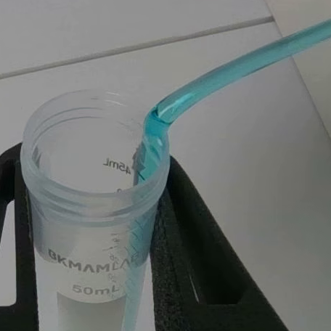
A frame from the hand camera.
What is the distance between the spot at pixel (292, 102) and the spot at pixel (325, 141), measured point to point (millimeters)? -> I'd say 39 mm.
How distant is the spot at pixel (258, 27) from the spot at pixel (255, 49) (millimeters)? -> About 60 mm.
How much is the distance from the spot at pixel (174, 52) to the spot at pixel (239, 177) (millimeters)? -> 125 mm
is the spot at pixel (239, 177) closer than 700 mm to the camera
Yes or no? -> yes
For this image, is the camera closer to the spot at pixel (321, 269) or not, when compared with the spot at pixel (174, 52)? Yes or no? -> yes
How far is the spot at pixel (258, 27) from me, looking through this camera (millimeters)? -> It's about 428 mm away.
